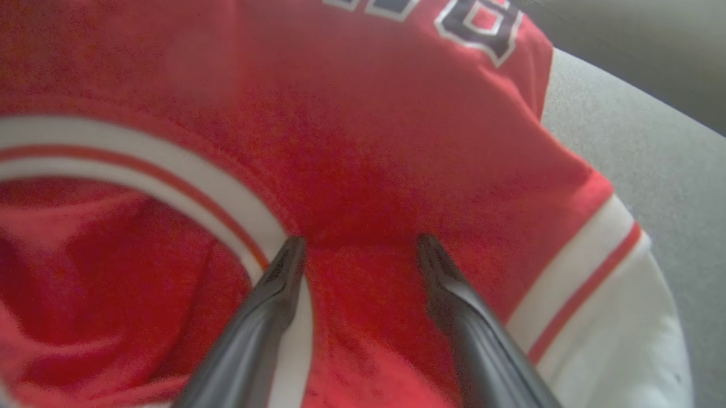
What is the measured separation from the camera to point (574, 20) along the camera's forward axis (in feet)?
1.09

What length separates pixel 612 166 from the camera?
0.15m

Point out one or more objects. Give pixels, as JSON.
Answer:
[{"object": "white-striped collar", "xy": [160, 176]}, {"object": "red fabric", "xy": [395, 142]}]

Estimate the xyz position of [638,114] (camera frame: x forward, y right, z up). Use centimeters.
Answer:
(18.0, 17.6, 5.8)

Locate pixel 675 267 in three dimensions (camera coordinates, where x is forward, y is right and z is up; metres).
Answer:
(0.126, 0.146, -0.029)

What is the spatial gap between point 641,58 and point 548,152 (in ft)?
1.33

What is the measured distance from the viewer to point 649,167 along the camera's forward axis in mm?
155

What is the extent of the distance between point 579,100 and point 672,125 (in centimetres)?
7.8

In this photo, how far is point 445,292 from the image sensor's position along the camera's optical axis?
0.08 metres

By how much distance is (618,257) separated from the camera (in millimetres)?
83

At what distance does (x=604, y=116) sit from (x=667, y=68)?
308 millimetres

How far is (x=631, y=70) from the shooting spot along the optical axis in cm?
34.2

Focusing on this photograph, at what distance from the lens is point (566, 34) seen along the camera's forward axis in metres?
0.34

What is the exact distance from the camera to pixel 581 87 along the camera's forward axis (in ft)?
0.59
